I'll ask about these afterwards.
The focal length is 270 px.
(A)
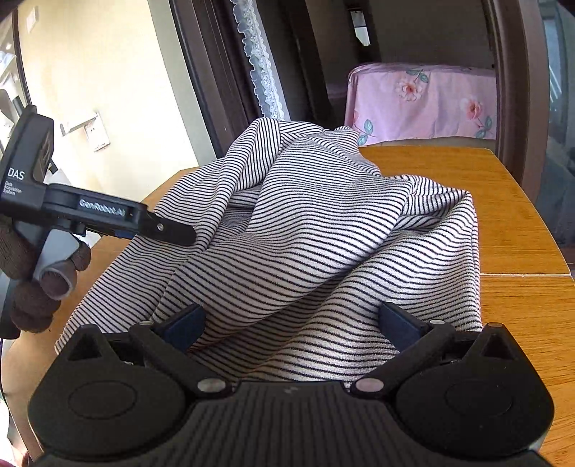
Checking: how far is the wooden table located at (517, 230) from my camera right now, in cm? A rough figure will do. Its depth is about 21 centimeters.
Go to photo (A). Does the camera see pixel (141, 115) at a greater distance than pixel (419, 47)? No
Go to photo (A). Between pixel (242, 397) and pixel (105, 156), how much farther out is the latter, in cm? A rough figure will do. About 68 centimeters further away.
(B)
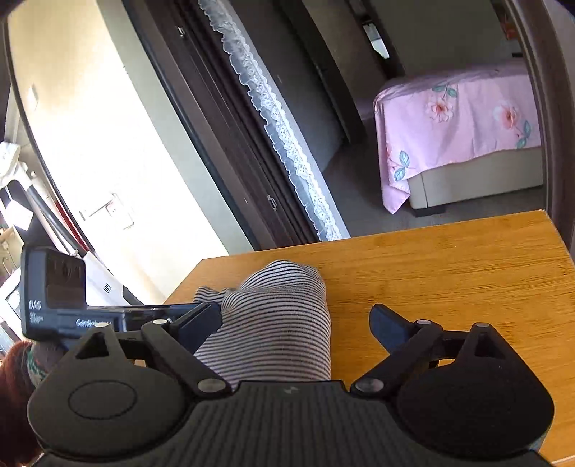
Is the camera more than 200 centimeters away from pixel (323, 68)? Yes
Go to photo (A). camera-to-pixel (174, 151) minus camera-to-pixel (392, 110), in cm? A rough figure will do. Roughly -37 centimeters.
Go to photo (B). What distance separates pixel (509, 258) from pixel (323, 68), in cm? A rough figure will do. Estimated: 333 centimeters.
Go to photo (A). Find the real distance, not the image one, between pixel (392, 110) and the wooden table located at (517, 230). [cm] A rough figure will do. Looks like 101 centimeters.
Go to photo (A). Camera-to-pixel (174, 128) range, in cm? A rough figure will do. It's 60 centimeters away.
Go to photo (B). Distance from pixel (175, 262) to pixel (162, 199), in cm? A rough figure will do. That's roughly 22 centimeters.
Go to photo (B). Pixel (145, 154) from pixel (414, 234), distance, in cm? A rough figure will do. My estimate is 58 centimeters.
